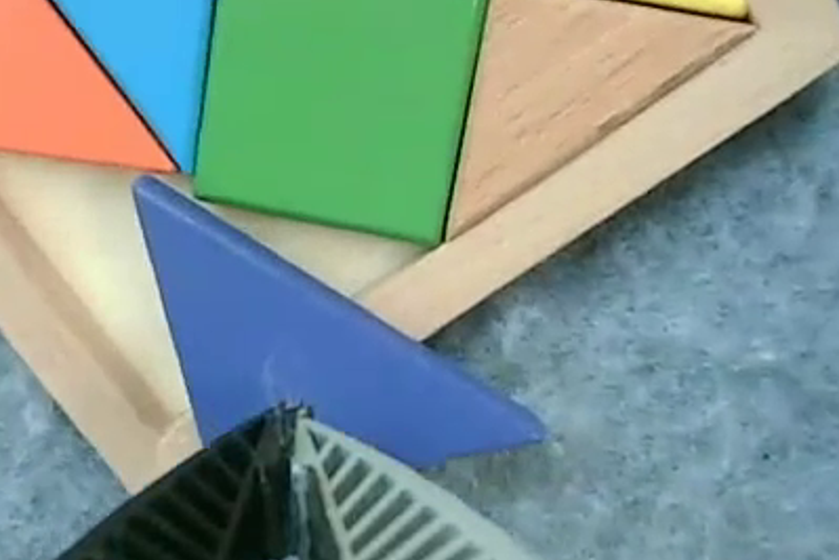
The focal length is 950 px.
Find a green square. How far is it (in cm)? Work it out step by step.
Position in the image: (335, 87)
Edges: (206, 67), (465, 114)
Span in the image = √((465 - 206)² + (114 - 67)²) = 263 px
True span ≈ 3.6 cm
Distance = focal length × true span / span in the image = 950 × 3.6 / 263 = 13.0 cm
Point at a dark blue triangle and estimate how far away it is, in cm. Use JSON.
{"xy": [293, 348], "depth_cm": 13.2}
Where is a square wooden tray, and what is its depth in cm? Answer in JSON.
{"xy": [808, 28], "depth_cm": 12.3}
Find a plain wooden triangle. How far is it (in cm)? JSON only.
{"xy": [577, 76], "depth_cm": 12.5}
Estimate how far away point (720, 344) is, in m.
0.14
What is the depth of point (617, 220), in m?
0.14
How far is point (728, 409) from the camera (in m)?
0.14
